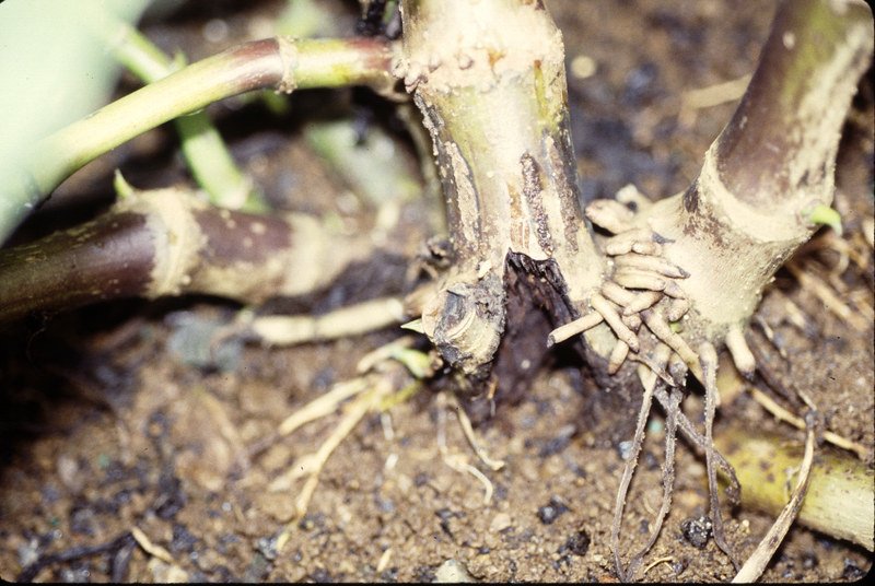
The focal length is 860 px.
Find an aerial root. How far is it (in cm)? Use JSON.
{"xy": [632, 460], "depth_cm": 14.7}
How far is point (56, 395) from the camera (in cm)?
19.5
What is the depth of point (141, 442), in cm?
19.3
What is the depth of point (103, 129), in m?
0.141
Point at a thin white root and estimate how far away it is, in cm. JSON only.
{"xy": [710, 449], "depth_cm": 14.5}
